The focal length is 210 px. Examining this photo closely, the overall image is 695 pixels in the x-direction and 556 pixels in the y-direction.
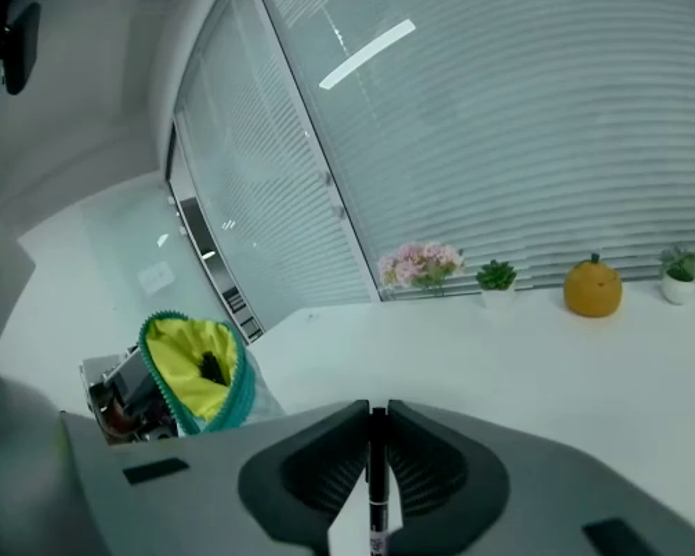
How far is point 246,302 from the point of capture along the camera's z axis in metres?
1.376

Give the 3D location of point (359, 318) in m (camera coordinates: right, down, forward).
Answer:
(0.032, 0.109, 0.551)

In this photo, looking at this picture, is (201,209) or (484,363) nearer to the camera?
(484,363)

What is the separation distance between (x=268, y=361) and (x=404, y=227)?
0.509 m

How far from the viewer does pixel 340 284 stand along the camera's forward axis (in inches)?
27.43

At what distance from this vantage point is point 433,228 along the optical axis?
44.4 cm

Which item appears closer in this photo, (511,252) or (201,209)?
(511,252)

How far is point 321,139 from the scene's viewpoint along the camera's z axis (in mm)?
522

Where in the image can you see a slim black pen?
(376,505)

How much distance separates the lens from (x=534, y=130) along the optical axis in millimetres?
240

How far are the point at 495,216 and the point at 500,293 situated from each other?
16.2 cm

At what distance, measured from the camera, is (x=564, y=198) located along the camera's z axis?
24.6 centimetres

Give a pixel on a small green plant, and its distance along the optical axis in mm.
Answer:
(498, 277), 301 mm

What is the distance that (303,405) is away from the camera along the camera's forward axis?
0.331 metres

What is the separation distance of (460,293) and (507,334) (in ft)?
0.629

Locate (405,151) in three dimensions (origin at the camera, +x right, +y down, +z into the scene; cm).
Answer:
(11.7, -27.9, 41.4)

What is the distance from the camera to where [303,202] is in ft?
2.177

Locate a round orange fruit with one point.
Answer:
(592, 289)

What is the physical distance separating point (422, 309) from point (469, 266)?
0.479 ft

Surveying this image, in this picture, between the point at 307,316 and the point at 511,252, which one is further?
the point at 307,316
